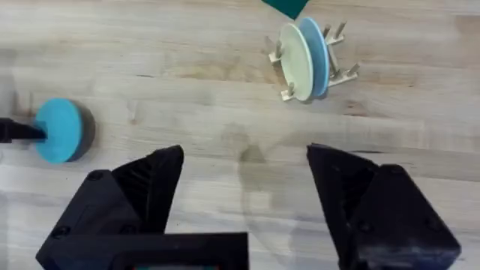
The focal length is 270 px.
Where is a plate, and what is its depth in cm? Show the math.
Position in the image: (58, 129)
Edges: (64, 98), (64, 162)
Size in the image = 162 - 98 = 64 px
True size ≈ 11.4 cm
Distance = focal length × true size / size in the image = 270 × 11.4 / 64 = 48.1 cm
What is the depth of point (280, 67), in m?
0.475
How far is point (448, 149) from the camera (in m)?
0.442
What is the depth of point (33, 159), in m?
0.500
